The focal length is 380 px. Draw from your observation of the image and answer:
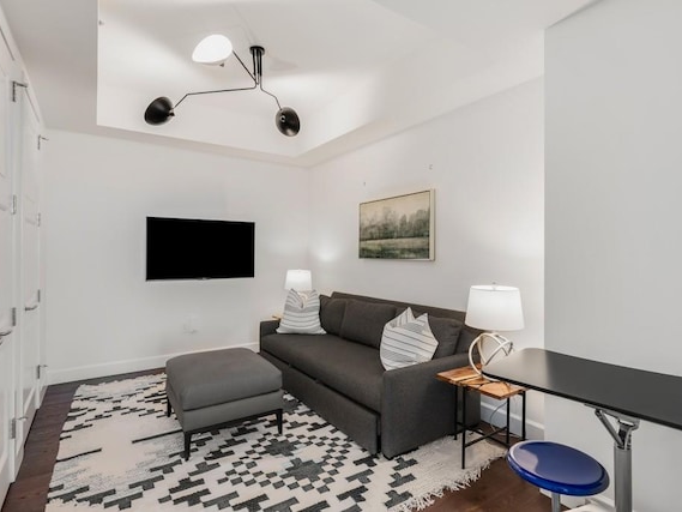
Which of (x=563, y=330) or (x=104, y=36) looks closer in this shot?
(x=563, y=330)

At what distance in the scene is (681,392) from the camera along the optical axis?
4.29ft

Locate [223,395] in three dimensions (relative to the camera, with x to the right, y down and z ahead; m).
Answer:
(-0.78, 0.92, 2.56)

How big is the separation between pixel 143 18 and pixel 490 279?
3133 mm

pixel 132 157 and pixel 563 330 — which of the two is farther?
pixel 132 157

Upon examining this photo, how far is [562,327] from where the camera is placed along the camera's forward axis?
6.63 feet

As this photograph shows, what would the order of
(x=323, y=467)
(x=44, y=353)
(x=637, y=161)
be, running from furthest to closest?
(x=44, y=353), (x=323, y=467), (x=637, y=161)

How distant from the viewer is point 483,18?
6.51 ft

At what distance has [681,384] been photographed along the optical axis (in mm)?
1399

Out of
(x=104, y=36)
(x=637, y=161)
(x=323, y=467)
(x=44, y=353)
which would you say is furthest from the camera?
(x=44, y=353)

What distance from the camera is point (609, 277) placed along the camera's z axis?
6.01ft

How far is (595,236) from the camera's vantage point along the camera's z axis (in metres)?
1.89

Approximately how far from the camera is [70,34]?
2.14 meters

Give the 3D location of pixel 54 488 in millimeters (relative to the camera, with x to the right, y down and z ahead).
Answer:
(-1604, 1303, 2176)

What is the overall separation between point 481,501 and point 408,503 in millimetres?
398

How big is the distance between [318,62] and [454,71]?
118 centimetres

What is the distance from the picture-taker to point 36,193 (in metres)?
3.11

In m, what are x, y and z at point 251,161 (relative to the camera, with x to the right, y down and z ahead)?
(-1.16, -1.23, 5.00)

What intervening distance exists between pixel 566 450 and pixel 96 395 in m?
3.76

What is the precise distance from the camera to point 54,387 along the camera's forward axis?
12.3 ft

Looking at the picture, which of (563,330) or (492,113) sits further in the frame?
(492,113)

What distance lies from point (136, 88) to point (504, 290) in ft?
12.6

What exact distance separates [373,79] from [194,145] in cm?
217
